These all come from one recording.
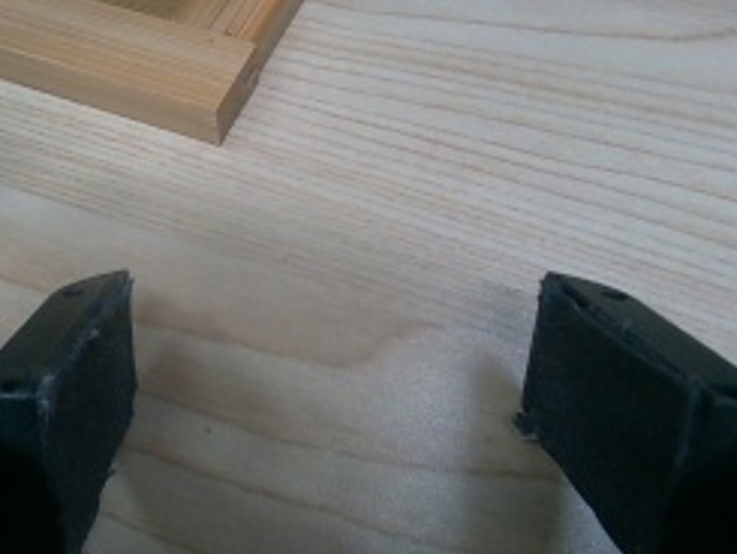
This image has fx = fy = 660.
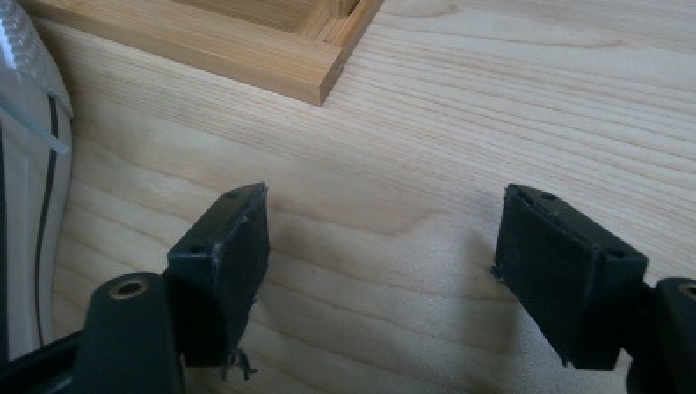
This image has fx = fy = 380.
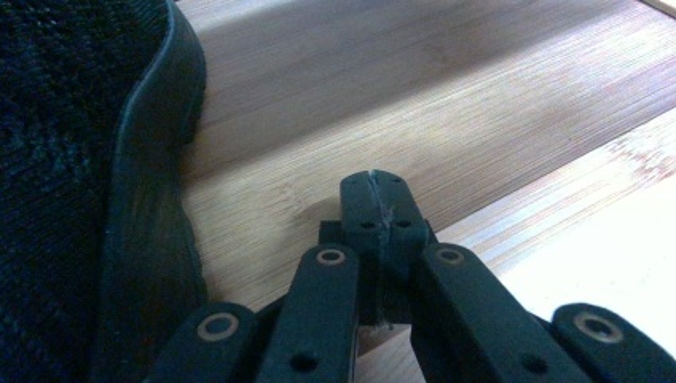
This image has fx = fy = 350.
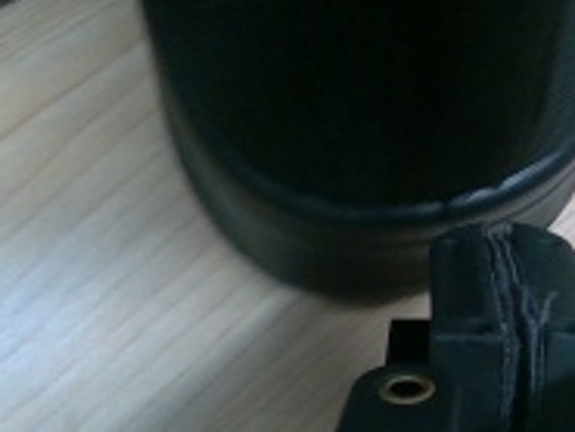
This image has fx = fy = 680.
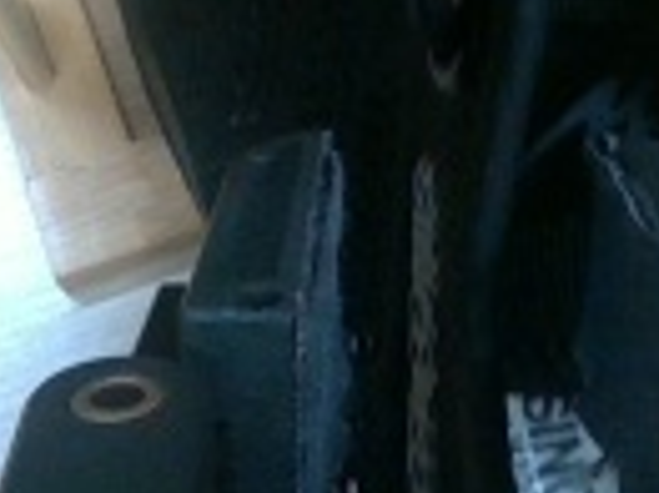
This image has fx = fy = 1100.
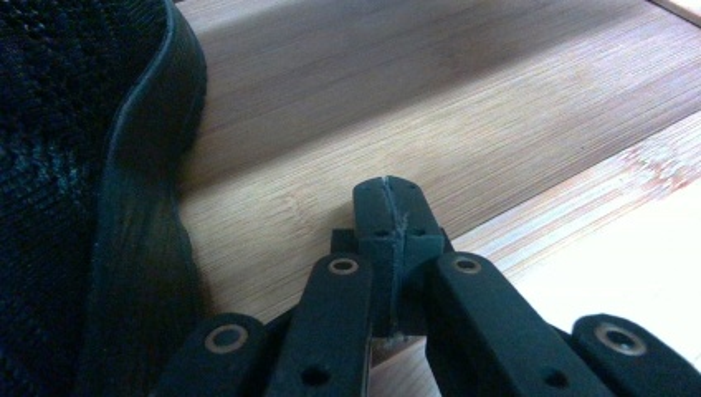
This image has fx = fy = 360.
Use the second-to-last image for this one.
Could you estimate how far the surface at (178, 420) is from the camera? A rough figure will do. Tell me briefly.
7 centimetres or so.
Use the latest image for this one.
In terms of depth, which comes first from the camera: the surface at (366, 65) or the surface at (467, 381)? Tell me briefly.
The closer one is the surface at (467, 381).
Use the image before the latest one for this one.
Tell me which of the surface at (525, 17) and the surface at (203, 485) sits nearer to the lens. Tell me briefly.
The surface at (203, 485) is closest.
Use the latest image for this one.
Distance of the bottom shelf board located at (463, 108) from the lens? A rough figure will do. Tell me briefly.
Close to 14 centimetres.
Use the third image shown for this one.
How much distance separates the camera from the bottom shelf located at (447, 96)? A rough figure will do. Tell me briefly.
Around 14 centimetres.
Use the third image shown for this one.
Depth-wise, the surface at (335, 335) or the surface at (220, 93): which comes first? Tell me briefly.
the surface at (335, 335)
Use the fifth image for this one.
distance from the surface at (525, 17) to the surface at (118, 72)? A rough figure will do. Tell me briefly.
approx 13 centimetres
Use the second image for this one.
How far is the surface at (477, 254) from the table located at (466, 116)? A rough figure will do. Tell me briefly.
It comes to 5 centimetres.
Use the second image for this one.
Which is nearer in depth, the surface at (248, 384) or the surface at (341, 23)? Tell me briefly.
Looks like the surface at (248, 384).
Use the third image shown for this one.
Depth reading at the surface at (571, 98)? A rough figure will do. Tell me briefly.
About 14 centimetres.
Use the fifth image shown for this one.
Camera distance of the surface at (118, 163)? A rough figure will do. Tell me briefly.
Estimated at 20 centimetres.
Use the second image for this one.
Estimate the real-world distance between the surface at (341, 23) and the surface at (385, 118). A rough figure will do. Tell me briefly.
~4 centimetres
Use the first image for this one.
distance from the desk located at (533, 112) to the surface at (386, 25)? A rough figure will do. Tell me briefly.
Close to 4 centimetres.
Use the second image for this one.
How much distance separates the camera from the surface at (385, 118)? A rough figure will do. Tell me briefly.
The depth is 13 centimetres.
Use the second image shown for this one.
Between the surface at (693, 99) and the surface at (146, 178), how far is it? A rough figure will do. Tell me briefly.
Just about 19 centimetres.
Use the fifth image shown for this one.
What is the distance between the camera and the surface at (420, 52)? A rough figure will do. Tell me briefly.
It's roughly 11 centimetres from the lens.
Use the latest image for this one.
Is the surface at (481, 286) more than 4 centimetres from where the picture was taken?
Yes.
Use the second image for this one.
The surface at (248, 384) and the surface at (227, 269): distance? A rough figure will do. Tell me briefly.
Looks like 4 centimetres.
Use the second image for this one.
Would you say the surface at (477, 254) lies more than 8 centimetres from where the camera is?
Yes.
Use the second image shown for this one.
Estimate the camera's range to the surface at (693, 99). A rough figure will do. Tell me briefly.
The camera is 14 centimetres from the surface at (693, 99).
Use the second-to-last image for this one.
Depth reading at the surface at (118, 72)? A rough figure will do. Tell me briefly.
21 centimetres from the camera.
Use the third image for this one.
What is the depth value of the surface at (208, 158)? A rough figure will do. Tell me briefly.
The depth is 13 centimetres.
